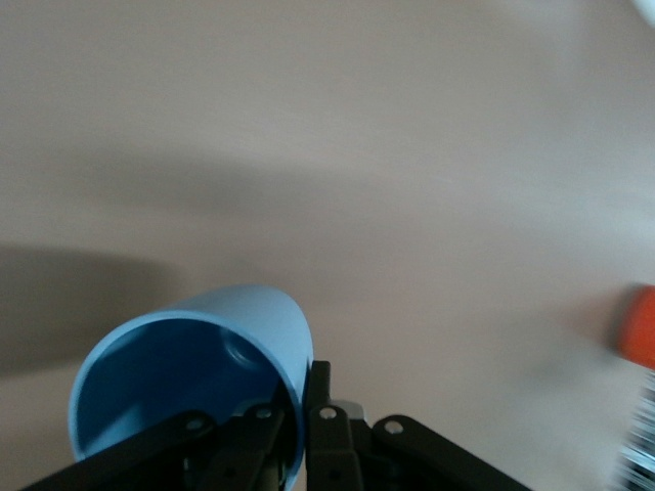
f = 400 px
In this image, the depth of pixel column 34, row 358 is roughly 22.5 centimeters.
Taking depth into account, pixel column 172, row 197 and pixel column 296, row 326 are 14.0 centimeters apart.
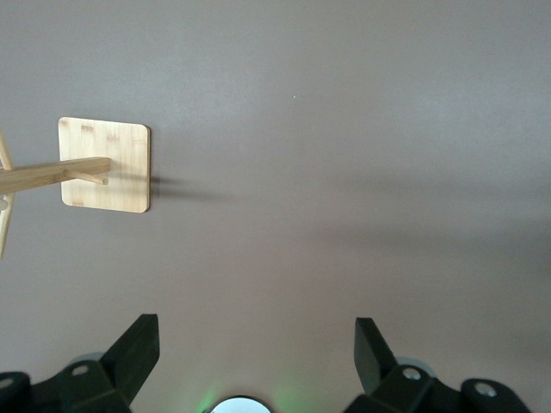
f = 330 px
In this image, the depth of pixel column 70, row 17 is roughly 55.3 centimeters.
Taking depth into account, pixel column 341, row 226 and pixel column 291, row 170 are 13.9 centimeters apart.
